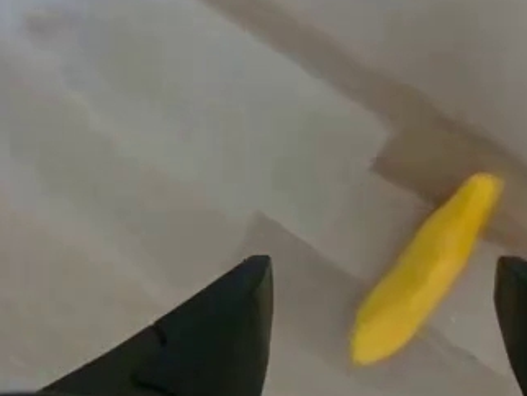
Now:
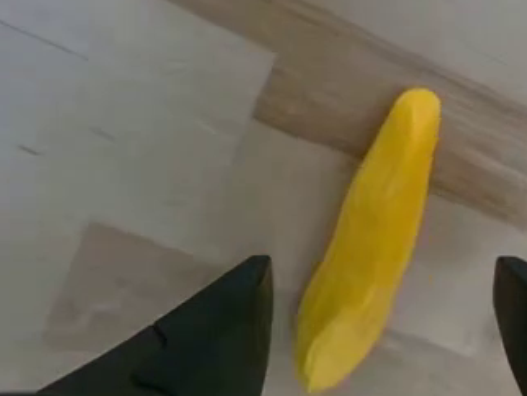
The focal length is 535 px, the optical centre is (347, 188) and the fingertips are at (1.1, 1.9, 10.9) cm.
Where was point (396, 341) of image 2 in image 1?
[447, 350]
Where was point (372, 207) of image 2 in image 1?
[438, 241]
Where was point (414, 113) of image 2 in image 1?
[478, 188]
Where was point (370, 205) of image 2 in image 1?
[438, 240]
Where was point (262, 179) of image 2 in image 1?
[369, 210]
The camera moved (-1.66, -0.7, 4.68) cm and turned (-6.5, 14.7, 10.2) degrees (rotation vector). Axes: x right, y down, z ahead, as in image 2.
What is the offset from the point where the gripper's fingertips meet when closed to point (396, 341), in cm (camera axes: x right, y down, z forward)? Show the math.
Match in image 1: (447, 350)
Lens distortion: small
With the camera's turn undone = (447, 350) rotated by (6.5, -14.7, -10.2) degrees = (329, 276)
Disparity in x = 329 - 396 = -67 px
Pixels from centre = 329 - 347 = -18 px
Depth = (focal length × move right - pixels from centre × move ahead) / disparity = (535 × (-1.66) - (-18) × 4.68) / (-67) = (-888.1 - (-84.24)) / (-67) = -803.86 / (-67) = 12.0 cm
Right of the camera = (x - centre x) × depth / focal length = (396 - 347) × 12.0 / 535 = 1.1 cm
Down from the camera = (y - centre y) × depth / focal length = (341 - 188) × 12.0 / 535 = 3.4 cm
From the fingertips = (right, down, depth) - fingertips = (1.1, 3.4, 12.0) - (1.1, 1.9, 10.9) = (0.0, 1.5, 1.1) cm
If I closed now, would that point be between the fingertips? no
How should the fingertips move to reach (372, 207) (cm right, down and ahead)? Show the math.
Match in image 1: (438, 241)
Lens distortion: small
With the camera's turn undone = (438, 241) rotated by (6.5, -14.7, -10.2) degrees = (303, 175)
Disparity in x = 303 - 372 = -69 px
Pixels from centre = 303 - 347 = -44 px
Depth = (focal length × move right - pixels from centre × move ahead) / disparity = (535 × (-1.66) - (-44) × 4.68) / (-69) = (-888.1 - (-205.92)) / (-69) = -682.18 / (-69) = 9.9 cm
Right of the camera = (x - centre x) × depth / focal length = (372 - 347) × 9.9 / 535 = 0.5 cm
Down from the camera = (y - centre y) × depth / focal length = (207 - 188) × 9.9 / 535 = 0.4 cm
From the fingertips = (right, down, depth) - fingertips = (0.5, 0.4, 9.9) - (1.1, 1.9, 10.9) = (-0.6, -1.5, -1.0) cm
If I closed now, would that point be between the fingertips? maybe
